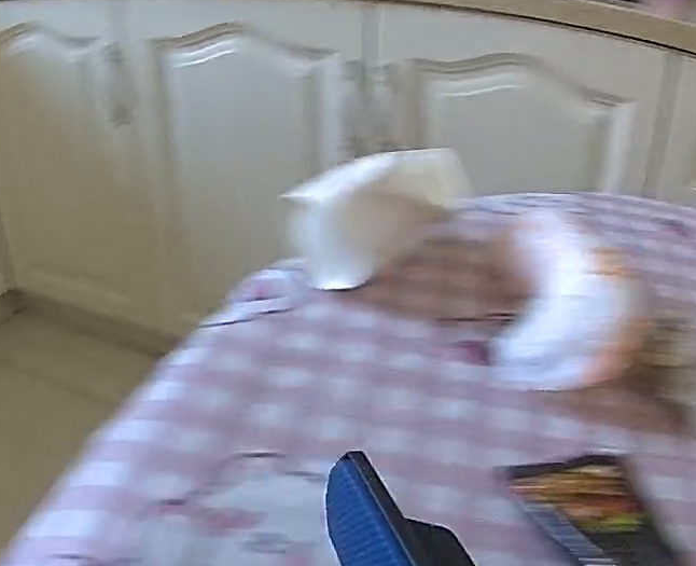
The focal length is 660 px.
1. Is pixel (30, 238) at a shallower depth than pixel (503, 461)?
no
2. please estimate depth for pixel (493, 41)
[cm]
81.9 cm
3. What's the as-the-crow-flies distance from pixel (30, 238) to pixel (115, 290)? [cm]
23.2 cm
